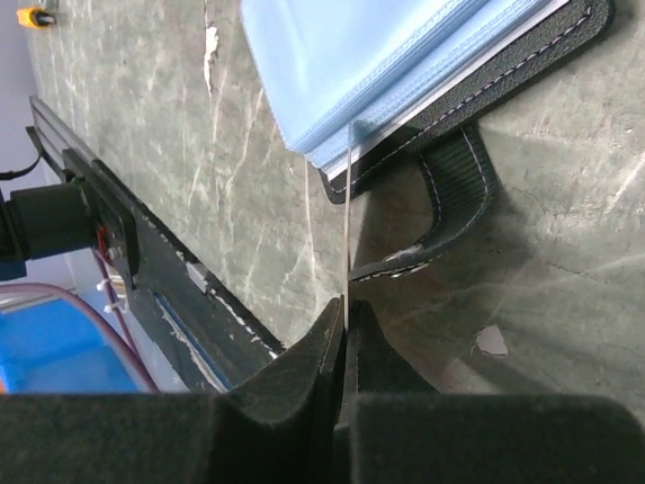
The z-distance from the camera to the spot at pixel (166, 162) is 0.31 m.
From the lens, the spot at pixel (115, 185) is about 0.42 m away.
The segment joining the spot at pixel (166, 162) and the spot at pixel (115, 185) has a length of 0.13 m.
Along the camera's viewing axis, the spot at pixel (69, 215) is 0.45 m out.
